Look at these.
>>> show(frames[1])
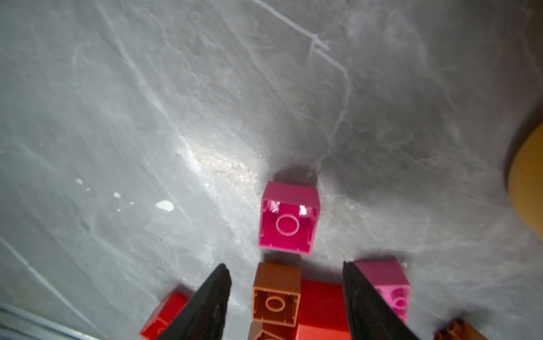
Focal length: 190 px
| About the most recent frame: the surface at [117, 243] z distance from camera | 15 centimeters |
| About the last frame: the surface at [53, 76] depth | 11 centimeters |
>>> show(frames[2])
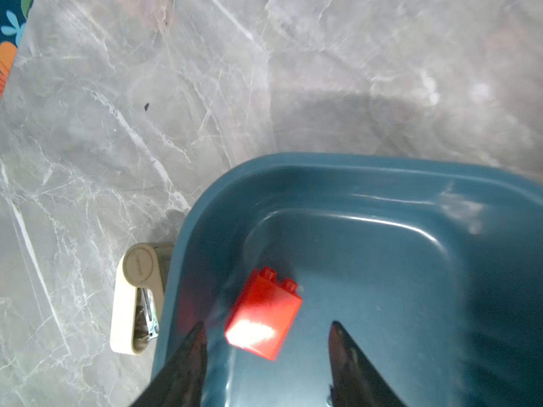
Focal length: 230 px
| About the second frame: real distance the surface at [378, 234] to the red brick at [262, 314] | 9 centimeters |
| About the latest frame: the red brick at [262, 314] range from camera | 12 centimeters |
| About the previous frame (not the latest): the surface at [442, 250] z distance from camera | 13 centimeters |
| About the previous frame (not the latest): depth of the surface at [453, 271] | 14 centimeters |
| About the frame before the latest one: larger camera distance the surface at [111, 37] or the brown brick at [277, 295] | the brown brick at [277, 295] |
